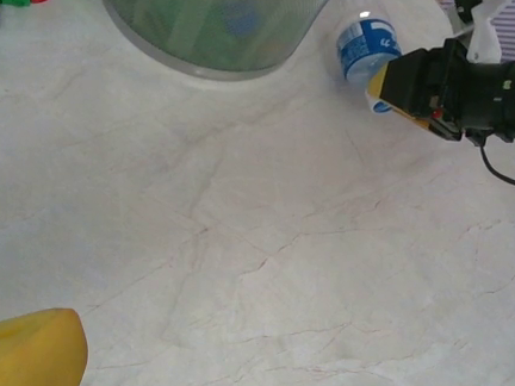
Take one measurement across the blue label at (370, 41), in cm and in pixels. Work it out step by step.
Real size ≈ 6.1 cm
Endpoints: (339, 53), (395, 33)
Apparent size = √((395 - 339)² + (53 - 33)²) = 59 px
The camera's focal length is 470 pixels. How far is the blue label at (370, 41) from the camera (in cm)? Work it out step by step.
Distance from the camera = focal length × real size / apparent size = 470 × 6.1 / 59 = 48.6 cm
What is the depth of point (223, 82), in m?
0.460
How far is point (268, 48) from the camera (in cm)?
44.0
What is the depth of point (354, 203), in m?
0.455
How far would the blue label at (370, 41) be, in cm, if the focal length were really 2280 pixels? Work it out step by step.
Distance from the camera = focal length × real size / apparent size = 2280 × 6.1 / 59 = 235.7 cm
